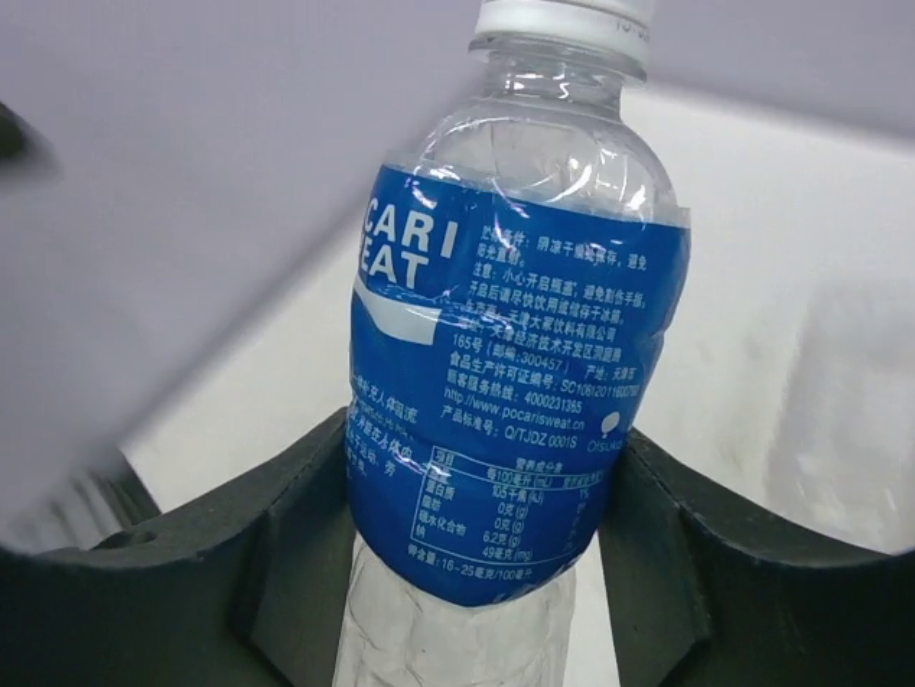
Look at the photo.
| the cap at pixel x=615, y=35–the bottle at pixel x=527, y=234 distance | 0.041 m. |
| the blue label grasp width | 0.051 m. |
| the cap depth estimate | 0.107 m. |
